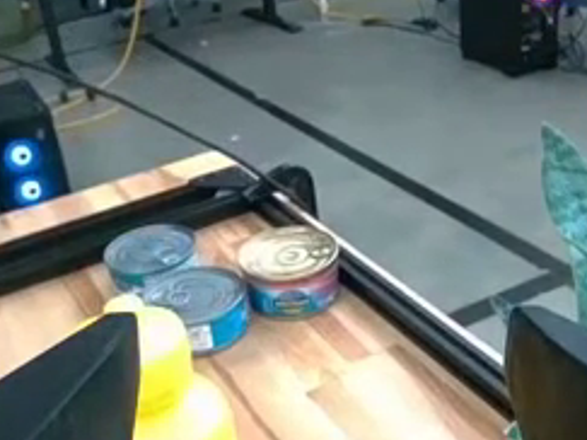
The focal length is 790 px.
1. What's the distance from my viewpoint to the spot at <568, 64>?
Maybe 3.72 m.
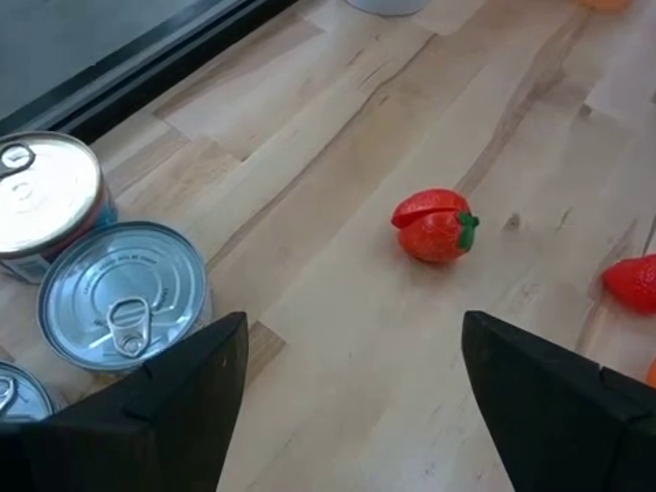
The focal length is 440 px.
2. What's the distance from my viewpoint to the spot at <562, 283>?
Maybe 0.29 m.
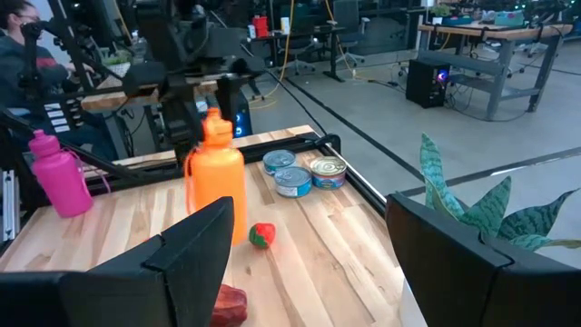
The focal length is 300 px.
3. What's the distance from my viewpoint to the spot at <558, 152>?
Maybe 2.43 m.
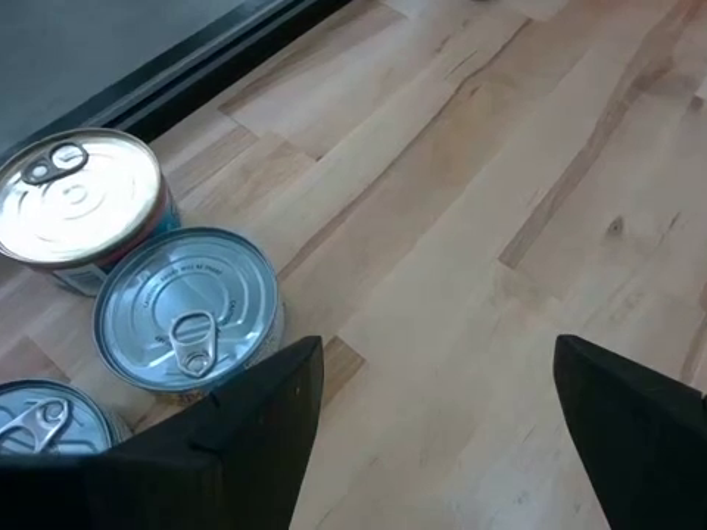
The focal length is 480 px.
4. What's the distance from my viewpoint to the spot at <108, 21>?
Maybe 0.39 m.
